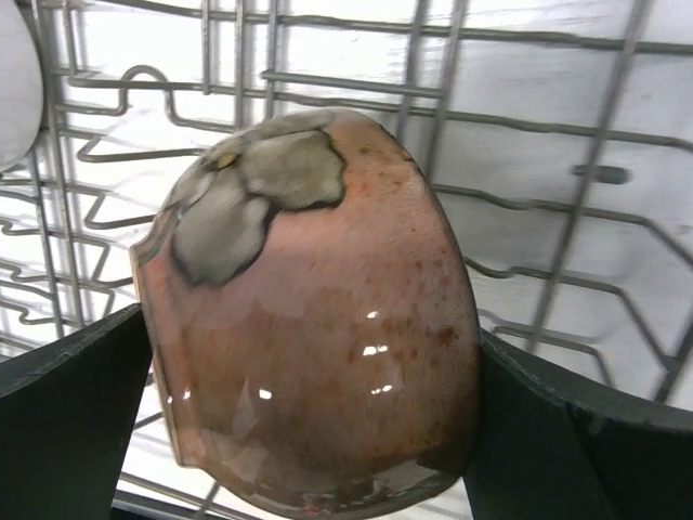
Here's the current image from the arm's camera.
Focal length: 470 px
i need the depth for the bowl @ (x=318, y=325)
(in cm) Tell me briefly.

9.6 cm from the camera.

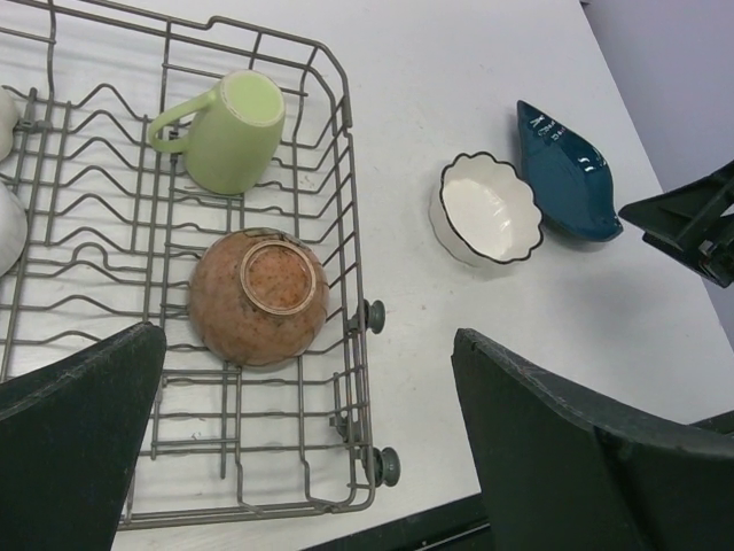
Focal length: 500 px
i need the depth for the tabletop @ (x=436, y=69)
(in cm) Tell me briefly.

68.6 cm from the camera.

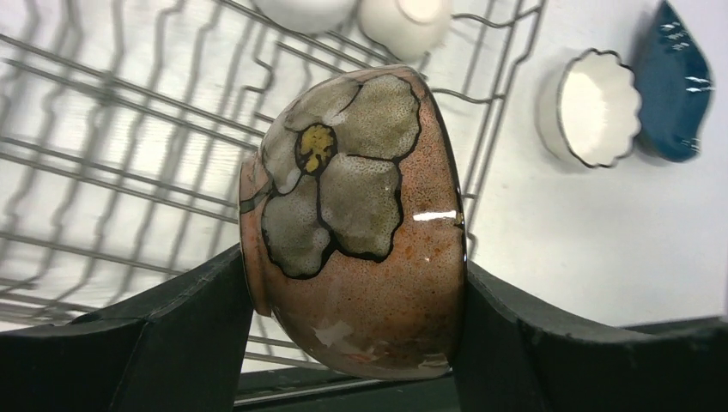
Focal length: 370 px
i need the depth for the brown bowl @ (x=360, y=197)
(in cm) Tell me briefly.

10.4 cm from the camera.

